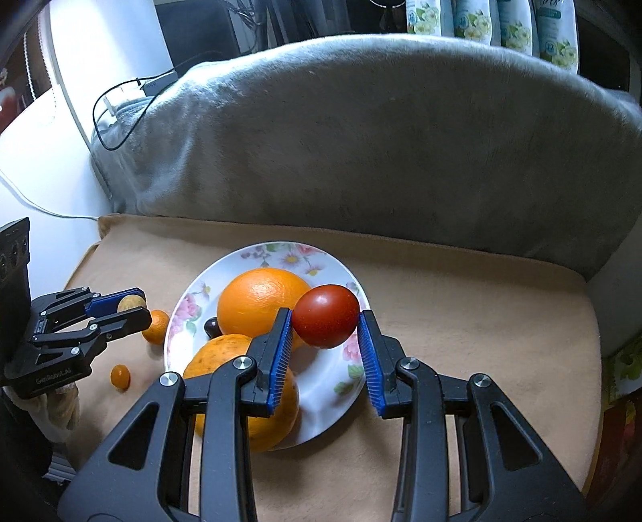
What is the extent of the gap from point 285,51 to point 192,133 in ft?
0.39

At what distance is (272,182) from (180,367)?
7.20 inches

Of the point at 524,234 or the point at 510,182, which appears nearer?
the point at 510,182

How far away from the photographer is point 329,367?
16.4 centimetres

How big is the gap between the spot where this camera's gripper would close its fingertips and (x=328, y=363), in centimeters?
5.7

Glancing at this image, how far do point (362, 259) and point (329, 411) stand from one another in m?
0.13

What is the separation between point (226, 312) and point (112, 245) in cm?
41.0

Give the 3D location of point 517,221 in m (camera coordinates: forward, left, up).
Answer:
(0.158, -0.162, 0.027)

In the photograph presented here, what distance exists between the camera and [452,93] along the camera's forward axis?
0.11 metres

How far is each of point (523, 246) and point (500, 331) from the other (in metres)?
0.08

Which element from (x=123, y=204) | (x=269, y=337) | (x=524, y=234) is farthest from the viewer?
(x=123, y=204)

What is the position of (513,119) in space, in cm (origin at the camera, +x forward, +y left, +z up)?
(10.4, -12.1, 8.6)

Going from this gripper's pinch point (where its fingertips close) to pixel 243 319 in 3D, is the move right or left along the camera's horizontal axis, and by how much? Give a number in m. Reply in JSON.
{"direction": "left", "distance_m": 0.052}

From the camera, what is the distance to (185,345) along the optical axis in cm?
18.4

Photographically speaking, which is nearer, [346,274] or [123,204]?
[346,274]

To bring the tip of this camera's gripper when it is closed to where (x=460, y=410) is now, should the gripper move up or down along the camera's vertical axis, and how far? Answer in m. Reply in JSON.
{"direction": "down", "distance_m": 0.017}

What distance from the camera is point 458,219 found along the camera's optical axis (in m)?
0.18

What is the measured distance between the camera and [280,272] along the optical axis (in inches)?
6.71

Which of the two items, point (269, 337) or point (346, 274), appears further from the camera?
point (346, 274)

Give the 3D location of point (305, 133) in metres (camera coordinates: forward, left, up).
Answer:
(0.171, 0.013, 0.091)

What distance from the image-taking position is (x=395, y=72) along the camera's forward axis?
0.12 meters

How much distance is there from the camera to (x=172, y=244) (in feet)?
1.02

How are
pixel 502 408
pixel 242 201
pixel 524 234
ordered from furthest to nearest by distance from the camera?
pixel 242 201 > pixel 524 234 > pixel 502 408

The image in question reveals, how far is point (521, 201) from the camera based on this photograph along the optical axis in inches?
5.63

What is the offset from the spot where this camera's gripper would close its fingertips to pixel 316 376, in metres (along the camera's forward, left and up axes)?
(0.036, 0.005, -0.052)

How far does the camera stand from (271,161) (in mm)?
197

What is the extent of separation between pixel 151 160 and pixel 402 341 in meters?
0.34
